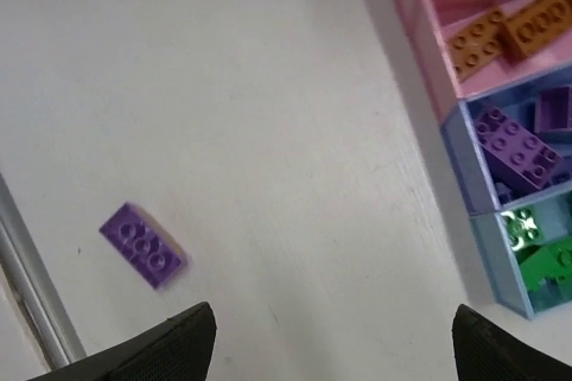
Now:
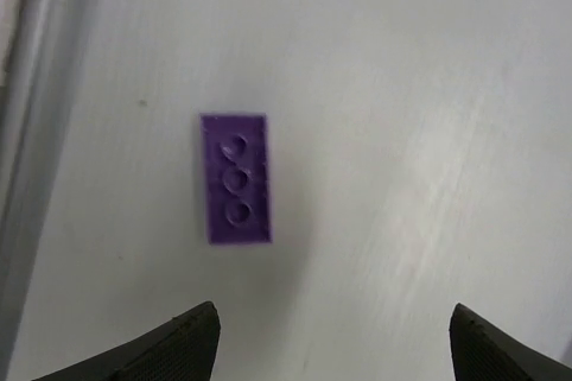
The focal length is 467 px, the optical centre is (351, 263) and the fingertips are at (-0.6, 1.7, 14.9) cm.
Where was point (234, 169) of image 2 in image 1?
[137, 241]
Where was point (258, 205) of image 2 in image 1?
[166, 253]
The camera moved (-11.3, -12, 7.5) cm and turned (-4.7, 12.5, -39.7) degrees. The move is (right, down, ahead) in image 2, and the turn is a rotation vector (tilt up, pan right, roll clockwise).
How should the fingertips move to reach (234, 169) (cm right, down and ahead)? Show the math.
Match in image 1: (137, 241)
Lens distortion: small
With the camera's turn undone = (137, 241) rotated by (4.7, -12.5, 39.7) degrees = (91, 11)
Disparity in y = 11 − 169 = -158 px
Pixels from centre = 11 − 263 = -252 px
Depth = (focal length × move down − pixels from centre × move ahead) ÷ disparity = (467 × (-12) − (-252) × 7.5) ÷ (-158) = (-5604 − (-1890)) ÷ (-158) = -3714 ÷ (-158) = 23.5 cm
Right of the camera = (x − centre x) × depth ÷ focal length = (234 − 351) × 23.5 ÷ 467 = -5.9 cm
Down from the camera = (y − centre y) × depth ÷ focal length = (169 − 263) × 23.5 ÷ 467 = -4.7 cm
Offset = (right, down, depth) − fingertips = (-5.9, -4.7, 23.5) − (-0.6, 1.7, 14.9) = (-5.3, -6.4, 8.6) cm
Would the fingertips close on that exact spot? no
